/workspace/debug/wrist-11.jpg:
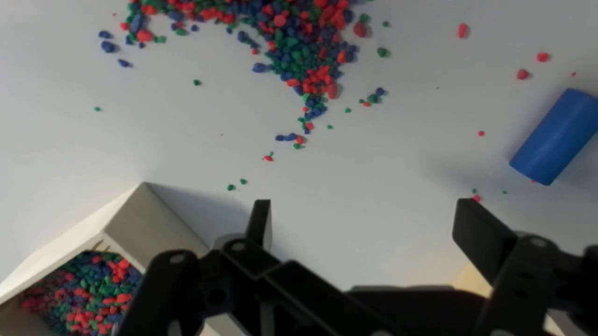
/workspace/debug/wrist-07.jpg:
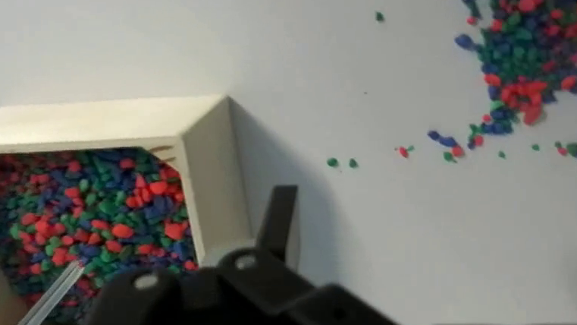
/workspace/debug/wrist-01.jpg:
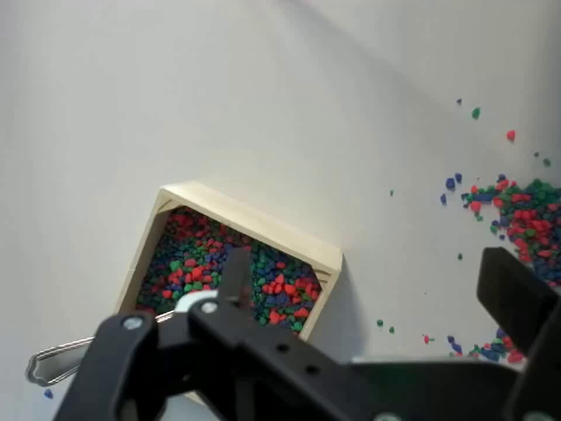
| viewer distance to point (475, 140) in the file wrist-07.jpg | 276 mm |
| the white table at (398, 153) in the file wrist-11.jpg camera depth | 255 mm |
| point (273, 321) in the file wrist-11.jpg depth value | 98 mm |
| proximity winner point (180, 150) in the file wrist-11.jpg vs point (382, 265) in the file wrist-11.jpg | point (180, 150) in the file wrist-11.jpg |
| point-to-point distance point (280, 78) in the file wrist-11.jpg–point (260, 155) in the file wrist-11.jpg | 58 mm |
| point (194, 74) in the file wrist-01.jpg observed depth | 334 mm |
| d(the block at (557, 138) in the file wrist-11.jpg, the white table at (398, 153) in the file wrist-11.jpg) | 101 mm |
